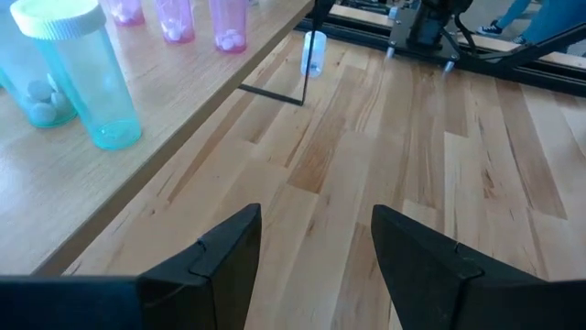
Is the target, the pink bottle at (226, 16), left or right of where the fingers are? left
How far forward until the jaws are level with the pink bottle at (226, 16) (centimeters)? around 12.1 centimeters
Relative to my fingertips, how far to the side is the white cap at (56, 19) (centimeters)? left: 8.8 centimeters
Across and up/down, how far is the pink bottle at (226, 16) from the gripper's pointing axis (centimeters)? left: 5.6 centimeters and up: 8.2 centimeters
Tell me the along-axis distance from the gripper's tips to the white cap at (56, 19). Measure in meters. around 0.009 meters
